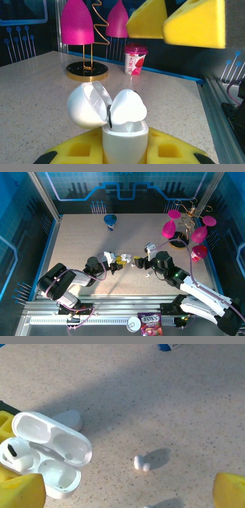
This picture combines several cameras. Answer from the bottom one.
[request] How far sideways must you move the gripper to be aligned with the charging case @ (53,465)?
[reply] left 5.2 centimetres
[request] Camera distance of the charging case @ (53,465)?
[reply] 15.6 centimetres
